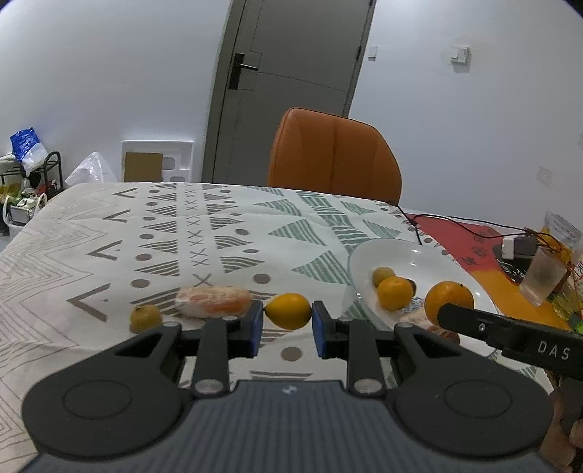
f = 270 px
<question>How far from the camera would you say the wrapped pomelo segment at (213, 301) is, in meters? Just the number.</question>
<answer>0.216</answer>
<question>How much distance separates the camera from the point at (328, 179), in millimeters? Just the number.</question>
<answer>809</answer>
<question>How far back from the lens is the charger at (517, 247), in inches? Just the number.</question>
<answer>19.2</answer>
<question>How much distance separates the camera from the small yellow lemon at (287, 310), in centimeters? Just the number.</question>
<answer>14.4</answer>
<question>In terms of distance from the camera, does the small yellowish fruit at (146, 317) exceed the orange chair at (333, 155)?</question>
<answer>No.</answer>
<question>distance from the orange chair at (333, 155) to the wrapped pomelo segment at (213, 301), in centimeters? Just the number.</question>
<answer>68.9</answer>
